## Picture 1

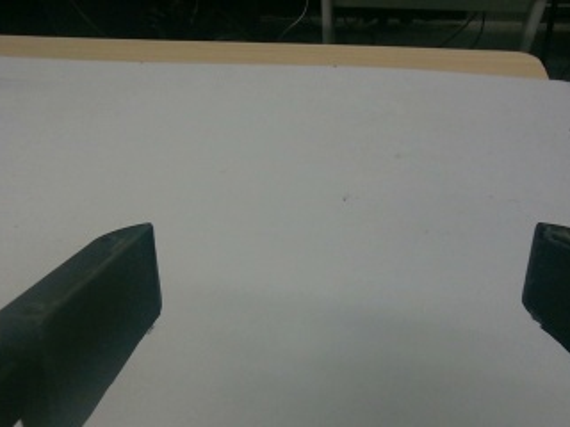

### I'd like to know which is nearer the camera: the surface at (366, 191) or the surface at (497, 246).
The surface at (497, 246).

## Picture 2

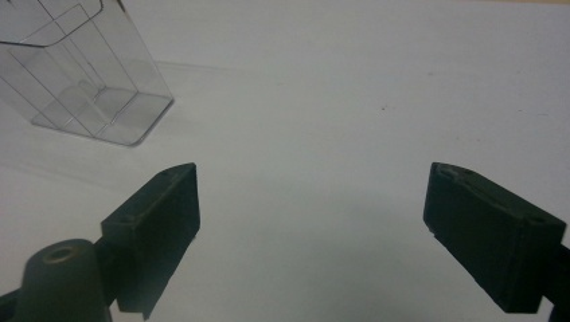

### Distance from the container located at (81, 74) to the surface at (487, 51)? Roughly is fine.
295 millimetres.

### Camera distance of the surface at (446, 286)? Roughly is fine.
137 millimetres.

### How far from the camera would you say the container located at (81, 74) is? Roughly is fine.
174 millimetres.

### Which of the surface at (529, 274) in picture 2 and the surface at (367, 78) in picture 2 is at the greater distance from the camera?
The surface at (367, 78) in picture 2.

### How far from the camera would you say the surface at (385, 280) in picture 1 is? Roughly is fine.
196 millimetres.

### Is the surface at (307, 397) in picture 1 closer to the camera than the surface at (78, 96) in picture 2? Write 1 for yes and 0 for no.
1

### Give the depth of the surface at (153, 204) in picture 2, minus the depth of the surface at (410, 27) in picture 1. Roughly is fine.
-1707 millimetres.

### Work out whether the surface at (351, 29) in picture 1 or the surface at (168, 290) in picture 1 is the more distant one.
The surface at (351, 29) in picture 1.

